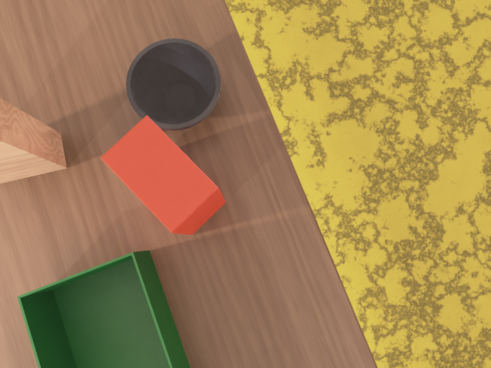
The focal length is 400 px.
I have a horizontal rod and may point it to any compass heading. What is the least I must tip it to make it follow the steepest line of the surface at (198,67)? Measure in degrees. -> 55 degrees.
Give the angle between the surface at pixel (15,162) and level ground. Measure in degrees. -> 90 degrees.
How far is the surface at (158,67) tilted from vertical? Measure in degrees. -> 35 degrees.
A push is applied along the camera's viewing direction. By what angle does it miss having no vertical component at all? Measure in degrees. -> 82 degrees.
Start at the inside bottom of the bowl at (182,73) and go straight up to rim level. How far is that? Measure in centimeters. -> 4 centimetres.
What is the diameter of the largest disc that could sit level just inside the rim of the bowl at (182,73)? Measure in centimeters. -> 7 centimetres.
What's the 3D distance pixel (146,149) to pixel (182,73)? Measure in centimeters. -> 13 centimetres.
